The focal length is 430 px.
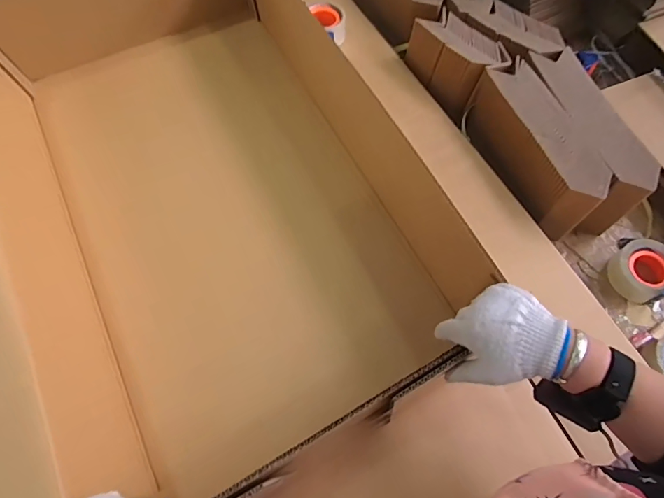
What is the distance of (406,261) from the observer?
2.295ft

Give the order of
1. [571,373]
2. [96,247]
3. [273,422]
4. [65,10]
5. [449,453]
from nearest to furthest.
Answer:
[571,373]
[449,453]
[273,422]
[96,247]
[65,10]

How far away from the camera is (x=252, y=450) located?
0.620 metres

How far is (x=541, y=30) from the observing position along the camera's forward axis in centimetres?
84.0

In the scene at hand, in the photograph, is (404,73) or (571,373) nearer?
(571,373)

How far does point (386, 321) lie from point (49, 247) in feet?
1.769

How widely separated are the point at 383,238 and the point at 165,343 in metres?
0.368

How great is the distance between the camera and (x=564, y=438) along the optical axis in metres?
0.587

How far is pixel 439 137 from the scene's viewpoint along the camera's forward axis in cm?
82.2

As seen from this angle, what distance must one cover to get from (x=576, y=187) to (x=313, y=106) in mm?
501

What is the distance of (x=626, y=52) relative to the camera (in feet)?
3.361

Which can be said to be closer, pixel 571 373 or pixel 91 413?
pixel 571 373

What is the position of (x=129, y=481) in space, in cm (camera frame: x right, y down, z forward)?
(-26.0, 30.1, 58.5)

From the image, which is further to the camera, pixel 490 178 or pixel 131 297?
pixel 490 178

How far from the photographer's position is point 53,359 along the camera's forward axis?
636 millimetres

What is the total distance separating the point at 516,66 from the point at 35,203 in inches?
34.39

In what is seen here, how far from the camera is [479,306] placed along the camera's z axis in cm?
46.1

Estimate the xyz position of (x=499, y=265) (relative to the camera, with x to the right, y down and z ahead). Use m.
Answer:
(0.315, 0.031, 0.777)

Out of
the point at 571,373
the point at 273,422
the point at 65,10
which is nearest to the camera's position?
the point at 571,373

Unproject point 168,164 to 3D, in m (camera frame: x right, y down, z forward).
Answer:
(-0.285, -0.150, 0.789)

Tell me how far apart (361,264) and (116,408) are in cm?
40.7

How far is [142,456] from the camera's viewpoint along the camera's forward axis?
0.607 metres

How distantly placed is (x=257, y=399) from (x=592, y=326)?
551 millimetres
